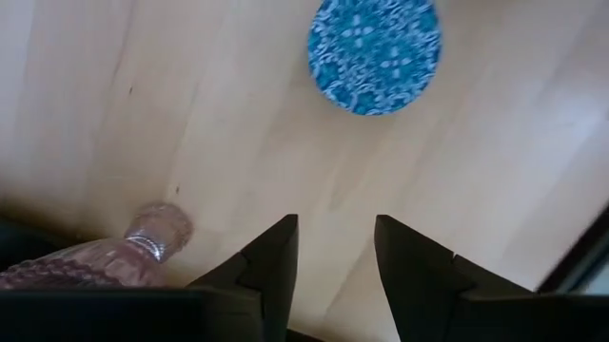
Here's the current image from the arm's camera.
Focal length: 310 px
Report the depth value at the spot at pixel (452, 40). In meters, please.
0.176 meters
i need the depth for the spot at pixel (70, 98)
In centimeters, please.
17.5 centimeters
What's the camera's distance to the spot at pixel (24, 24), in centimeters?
16.2 centimeters
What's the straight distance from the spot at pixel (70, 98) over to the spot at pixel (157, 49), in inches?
2.3 inches
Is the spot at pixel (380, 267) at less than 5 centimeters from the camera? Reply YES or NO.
NO
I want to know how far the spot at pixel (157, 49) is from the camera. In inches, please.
6.7 inches
